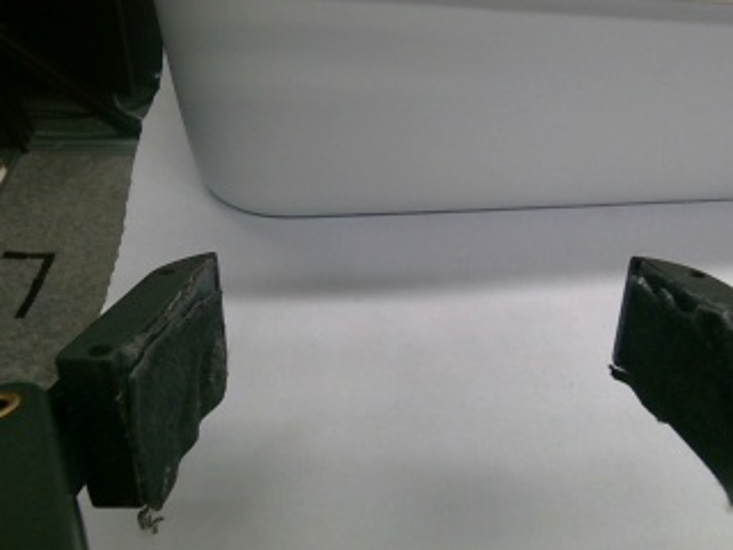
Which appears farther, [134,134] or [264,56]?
[134,134]

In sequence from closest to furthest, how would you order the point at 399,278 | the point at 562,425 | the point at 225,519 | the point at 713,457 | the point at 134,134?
1. the point at 713,457
2. the point at 225,519
3. the point at 562,425
4. the point at 399,278
5. the point at 134,134

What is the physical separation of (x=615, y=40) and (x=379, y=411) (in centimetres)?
11.7

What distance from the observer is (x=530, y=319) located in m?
0.15

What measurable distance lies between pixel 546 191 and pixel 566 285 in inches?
1.38

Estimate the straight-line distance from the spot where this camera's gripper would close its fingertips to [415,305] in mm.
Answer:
40

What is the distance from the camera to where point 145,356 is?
6.9 cm

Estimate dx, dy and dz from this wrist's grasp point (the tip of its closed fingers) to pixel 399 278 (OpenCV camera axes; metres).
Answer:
(0.000, -0.001, 0.045)

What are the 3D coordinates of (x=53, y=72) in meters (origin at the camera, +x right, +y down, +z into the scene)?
(-0.717, -0.465, 1.138)

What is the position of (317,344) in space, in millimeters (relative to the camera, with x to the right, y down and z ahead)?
(-14, 19, 138)

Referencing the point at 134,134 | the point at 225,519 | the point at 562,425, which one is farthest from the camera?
the point at 134,134

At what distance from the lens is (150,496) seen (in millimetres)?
71

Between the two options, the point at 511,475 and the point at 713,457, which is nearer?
the point at 713,457

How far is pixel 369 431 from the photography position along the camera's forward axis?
12.3 cm

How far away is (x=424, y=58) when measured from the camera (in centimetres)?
12.8

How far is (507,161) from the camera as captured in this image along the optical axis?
0.524ft

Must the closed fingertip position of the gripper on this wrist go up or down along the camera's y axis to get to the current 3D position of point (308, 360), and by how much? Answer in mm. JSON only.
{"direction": "down", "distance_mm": 21}

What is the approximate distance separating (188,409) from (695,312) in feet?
0.28

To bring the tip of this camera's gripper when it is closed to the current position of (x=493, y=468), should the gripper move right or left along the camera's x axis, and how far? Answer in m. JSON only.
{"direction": "right", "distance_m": 0.020}

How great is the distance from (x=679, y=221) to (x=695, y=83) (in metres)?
0.06

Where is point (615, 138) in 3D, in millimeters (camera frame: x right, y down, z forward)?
(80, -44, 160)

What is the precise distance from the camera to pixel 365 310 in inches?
5.82

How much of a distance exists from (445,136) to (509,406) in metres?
0.08

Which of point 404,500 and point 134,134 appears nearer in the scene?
point 404,500

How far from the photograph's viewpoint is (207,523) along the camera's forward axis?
10.6cm

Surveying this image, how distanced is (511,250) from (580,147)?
4.0 cm

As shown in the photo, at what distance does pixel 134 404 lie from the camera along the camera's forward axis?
0.219ft
